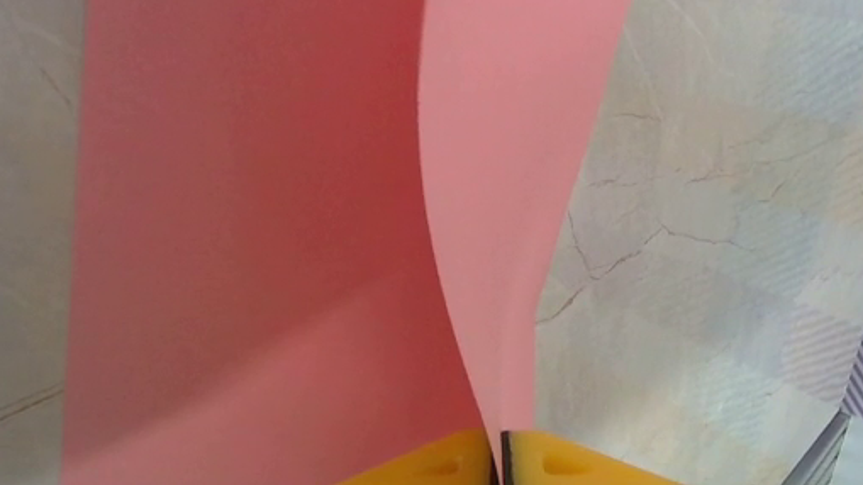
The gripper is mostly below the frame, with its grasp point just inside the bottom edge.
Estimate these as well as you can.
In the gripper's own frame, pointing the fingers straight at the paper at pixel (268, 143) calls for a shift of 32 mm to the left and 40 mm up.
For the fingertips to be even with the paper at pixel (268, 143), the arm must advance 20 mm.
